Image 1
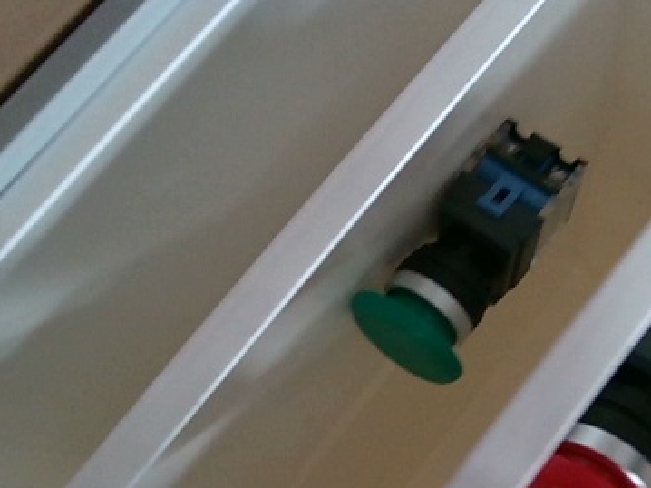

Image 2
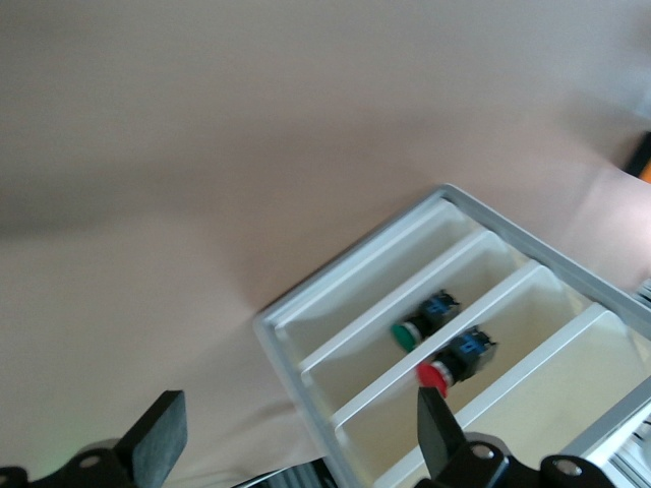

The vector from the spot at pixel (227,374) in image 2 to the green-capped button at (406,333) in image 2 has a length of 23.9 cm.
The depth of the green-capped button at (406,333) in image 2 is 42.9 cm.
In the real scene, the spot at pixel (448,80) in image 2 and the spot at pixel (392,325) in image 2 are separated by 26.5 cm, point to point.
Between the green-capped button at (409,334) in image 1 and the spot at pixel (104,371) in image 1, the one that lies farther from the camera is the spot at pixel (104,371) in image 1.
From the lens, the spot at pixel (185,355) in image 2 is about 44.7 cm away.
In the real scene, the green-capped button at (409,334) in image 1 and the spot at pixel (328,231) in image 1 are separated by 4.5 cm, point to point.
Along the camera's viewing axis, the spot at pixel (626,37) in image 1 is 23.8 cm out.
